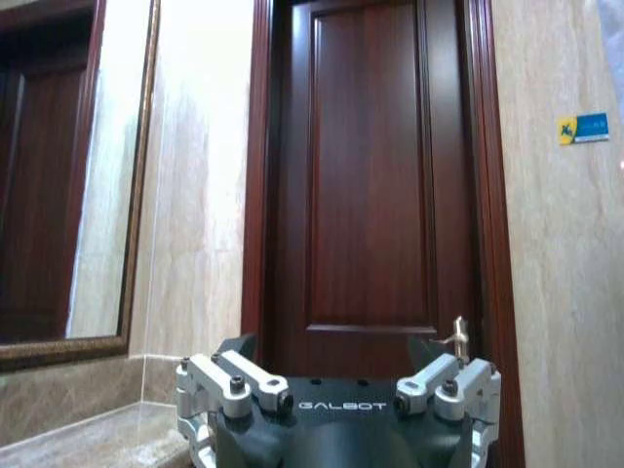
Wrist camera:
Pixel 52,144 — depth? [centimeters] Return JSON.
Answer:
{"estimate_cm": 147.4}
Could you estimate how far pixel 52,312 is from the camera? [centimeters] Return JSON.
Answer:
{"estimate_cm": 130.5}
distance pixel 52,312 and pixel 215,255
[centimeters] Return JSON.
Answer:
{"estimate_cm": 77.6}
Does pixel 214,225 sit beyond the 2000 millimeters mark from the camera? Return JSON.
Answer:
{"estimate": false}
